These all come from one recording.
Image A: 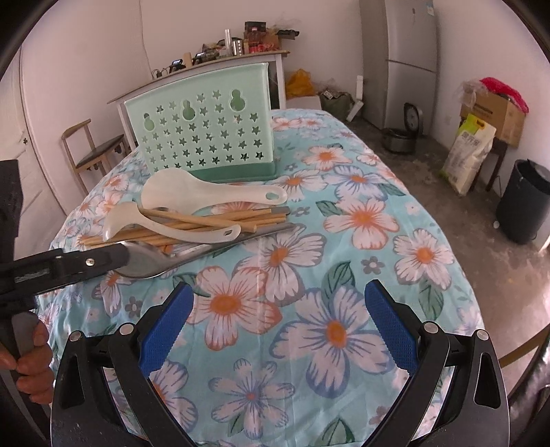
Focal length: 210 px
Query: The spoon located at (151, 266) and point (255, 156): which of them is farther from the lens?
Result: Point (255, 156).
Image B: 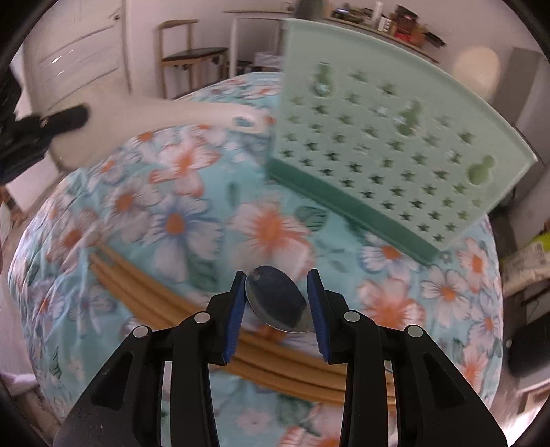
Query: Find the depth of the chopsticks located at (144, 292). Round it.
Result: Estimated at 12 cm.
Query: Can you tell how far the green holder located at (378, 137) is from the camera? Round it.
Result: 12 cm, roughly.
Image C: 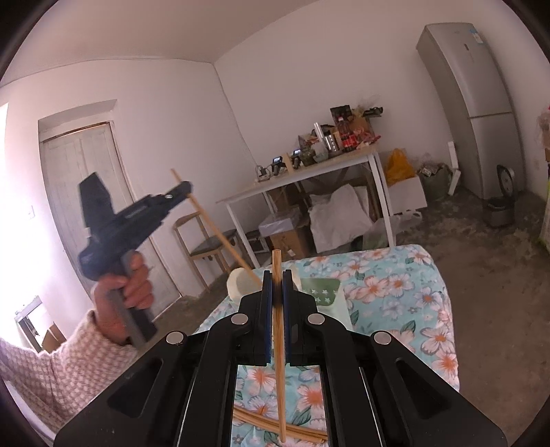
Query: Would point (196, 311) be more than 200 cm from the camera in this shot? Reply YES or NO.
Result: NO
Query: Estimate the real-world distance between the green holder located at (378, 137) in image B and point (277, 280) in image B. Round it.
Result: They're about 12 cm apart.
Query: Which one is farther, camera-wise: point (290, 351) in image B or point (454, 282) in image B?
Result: Point (454, 282) in image B is the farther one.
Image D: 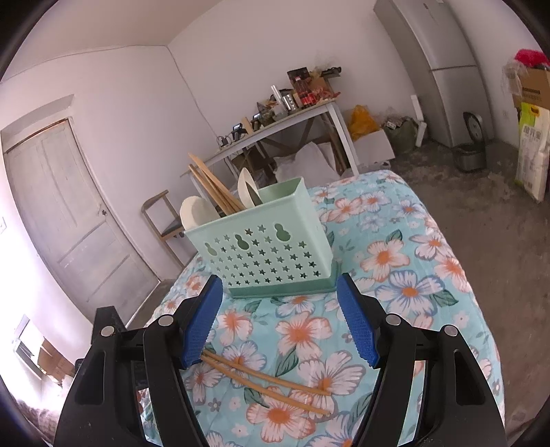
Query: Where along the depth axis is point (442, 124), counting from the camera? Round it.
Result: Depth: 130 cm.
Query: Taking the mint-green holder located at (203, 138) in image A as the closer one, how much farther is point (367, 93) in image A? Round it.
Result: Just about 154 cm.
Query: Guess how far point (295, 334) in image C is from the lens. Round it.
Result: Point (295, 334) in image C sits about 8 cm away.
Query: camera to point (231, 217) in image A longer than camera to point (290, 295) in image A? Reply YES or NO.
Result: YES
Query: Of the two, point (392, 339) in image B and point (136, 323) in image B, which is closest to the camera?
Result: The closer one is point (392, 339) in image B.
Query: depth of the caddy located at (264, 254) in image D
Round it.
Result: Approximately 26 cm.
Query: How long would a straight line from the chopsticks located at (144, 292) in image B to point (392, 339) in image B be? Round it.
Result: I get 15 cm.
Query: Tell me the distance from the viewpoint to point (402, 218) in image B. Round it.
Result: Close to 16 cm.
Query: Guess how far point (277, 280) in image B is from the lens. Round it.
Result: It's roughly 14 cm from the lens.
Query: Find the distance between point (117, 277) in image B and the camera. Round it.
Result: About 12 cm.
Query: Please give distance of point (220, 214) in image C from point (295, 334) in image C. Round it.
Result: About 227 cm.
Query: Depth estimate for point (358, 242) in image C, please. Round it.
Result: Roughly 160 cm from the viewpoint.
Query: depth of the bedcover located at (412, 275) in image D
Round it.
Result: Looks like 20 cm.
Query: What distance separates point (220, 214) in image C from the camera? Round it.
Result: Looks like 224 cm.
